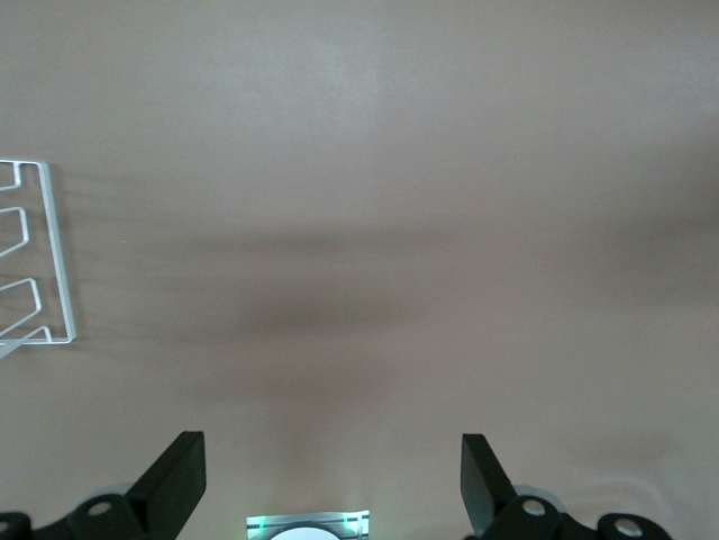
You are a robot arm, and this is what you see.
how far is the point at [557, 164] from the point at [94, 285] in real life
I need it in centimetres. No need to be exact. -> 62 centimetres.
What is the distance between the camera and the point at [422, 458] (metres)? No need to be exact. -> 0.68 metres.
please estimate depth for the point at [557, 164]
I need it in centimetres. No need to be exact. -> 56 centimetres.
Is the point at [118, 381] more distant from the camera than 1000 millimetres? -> No.
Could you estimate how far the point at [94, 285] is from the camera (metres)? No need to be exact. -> 0.55 metres.
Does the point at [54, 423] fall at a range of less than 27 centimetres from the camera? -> No.
